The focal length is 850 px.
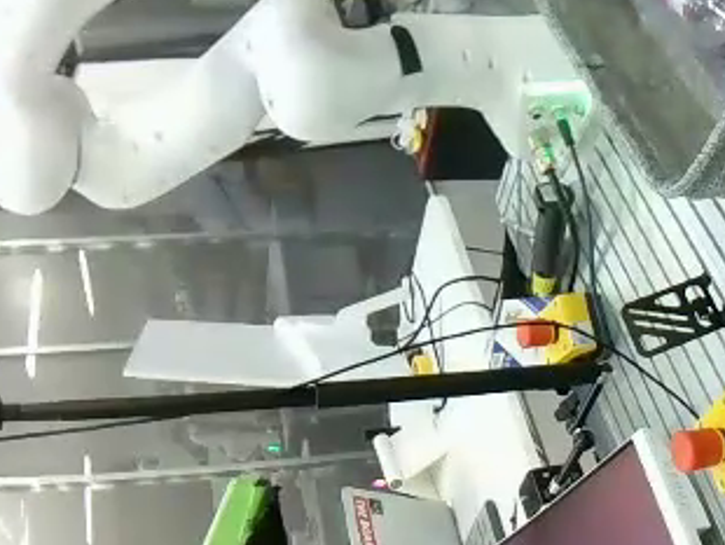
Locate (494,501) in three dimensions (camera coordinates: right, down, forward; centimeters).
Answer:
(16.9, 30.3, 108.2)

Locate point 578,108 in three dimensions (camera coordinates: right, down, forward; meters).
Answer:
(0.251, -0.193, 0.962)

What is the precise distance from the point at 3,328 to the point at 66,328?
0.322m

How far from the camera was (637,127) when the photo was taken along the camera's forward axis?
445 millimetres

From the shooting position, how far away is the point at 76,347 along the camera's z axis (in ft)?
12.792

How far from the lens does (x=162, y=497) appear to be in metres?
3.525

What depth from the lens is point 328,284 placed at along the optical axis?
4174 millimetres

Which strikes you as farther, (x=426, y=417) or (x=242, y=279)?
(x=242, y=279)

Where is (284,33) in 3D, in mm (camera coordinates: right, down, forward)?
(-90, -258, 902)

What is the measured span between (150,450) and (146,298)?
30.43 inches

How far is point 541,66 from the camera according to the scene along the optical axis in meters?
0.942

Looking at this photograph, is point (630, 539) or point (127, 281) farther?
point (127, 281)

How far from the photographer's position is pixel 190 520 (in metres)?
3.486

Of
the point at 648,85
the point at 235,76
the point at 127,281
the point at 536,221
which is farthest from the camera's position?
the point at 127,281

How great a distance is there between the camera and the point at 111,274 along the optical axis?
4.069m

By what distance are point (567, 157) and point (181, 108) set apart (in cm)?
45.9

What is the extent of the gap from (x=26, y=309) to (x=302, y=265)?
4.555 feet

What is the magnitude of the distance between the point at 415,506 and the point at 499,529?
0.172 m

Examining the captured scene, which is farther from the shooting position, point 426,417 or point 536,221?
point 426,417

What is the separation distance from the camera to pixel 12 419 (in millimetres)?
680

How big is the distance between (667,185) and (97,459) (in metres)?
3.553

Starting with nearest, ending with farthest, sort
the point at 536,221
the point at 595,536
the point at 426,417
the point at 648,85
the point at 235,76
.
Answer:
1. the point at 648,85
2. the point at 595,536
3. the point at 235,76
4. the point at 536,221
5. the point at 426,417

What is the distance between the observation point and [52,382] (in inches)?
149.51
